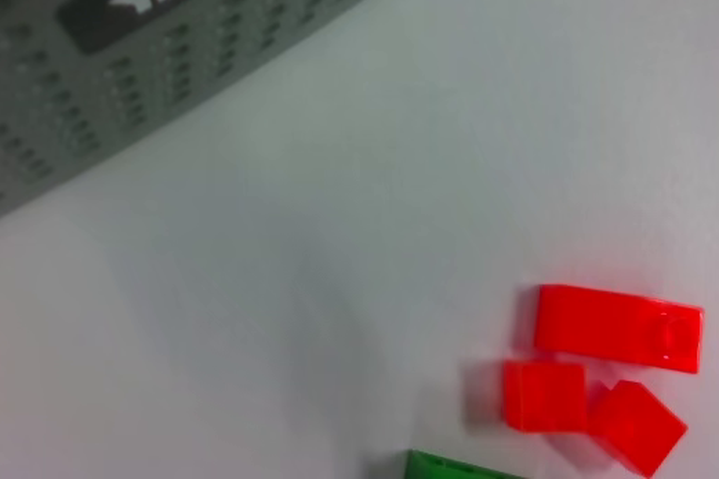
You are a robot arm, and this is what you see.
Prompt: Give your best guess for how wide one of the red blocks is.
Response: 1.5cm

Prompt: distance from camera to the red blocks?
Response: 19.5cm

